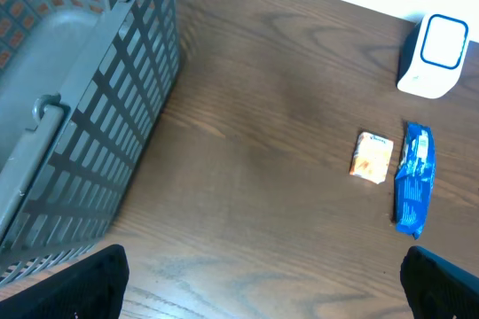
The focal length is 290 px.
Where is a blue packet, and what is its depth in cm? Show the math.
Location: (417, 167)
Endpoints: (403, 232), (426, 126)
Span in the image = sqrt((426 - 403)^2 + (232 - 126)^2) = 108 px
True span ≈ 18.4 cm
Depth = focal length * true span / span in the image = 290 * 18.4 / 108 = 49.4 cm
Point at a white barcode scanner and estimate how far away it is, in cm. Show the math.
Location: (433, 52)
Endpoints: (403, 47), (462, 63)
Span in the image = sqrt((462 - 403)^2 + (63 - 47)^2) = 61 px
True span ≈ 10.3 cm
Depth = focal length * true span / span in the image = 290 * 10.3 / 61 = 49.0 cm
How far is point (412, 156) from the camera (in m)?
0.479
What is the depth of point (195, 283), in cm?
41.8
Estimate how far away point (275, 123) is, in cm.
49.6
